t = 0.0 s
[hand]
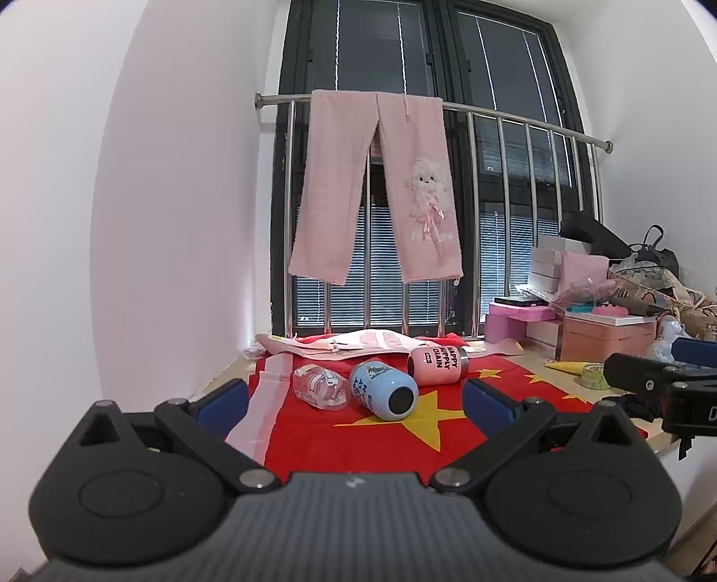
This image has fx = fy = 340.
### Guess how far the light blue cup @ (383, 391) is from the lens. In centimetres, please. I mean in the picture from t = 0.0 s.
49.9

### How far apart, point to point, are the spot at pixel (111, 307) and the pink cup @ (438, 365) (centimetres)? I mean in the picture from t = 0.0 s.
58.5

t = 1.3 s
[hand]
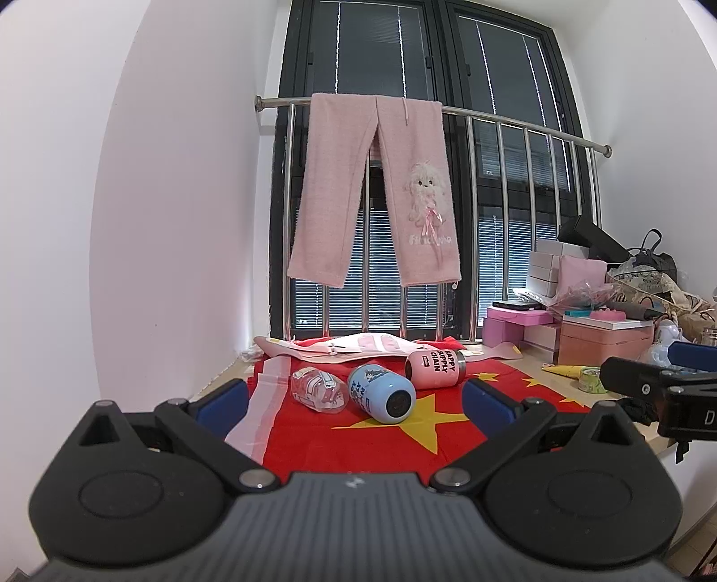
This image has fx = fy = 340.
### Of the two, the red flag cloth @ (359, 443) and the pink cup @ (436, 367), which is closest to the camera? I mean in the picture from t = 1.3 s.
red flag cloth

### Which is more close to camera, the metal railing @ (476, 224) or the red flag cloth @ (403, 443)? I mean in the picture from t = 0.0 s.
red flag cloth

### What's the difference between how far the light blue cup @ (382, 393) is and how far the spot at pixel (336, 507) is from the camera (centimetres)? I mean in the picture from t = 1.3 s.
44.9

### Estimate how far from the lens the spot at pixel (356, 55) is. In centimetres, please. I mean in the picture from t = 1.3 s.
118.8

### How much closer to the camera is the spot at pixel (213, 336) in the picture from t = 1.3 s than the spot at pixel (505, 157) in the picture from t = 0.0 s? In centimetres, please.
38.7

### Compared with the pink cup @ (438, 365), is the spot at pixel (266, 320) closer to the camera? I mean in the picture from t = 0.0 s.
no

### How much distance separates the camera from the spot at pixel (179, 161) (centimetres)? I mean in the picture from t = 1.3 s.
50.8

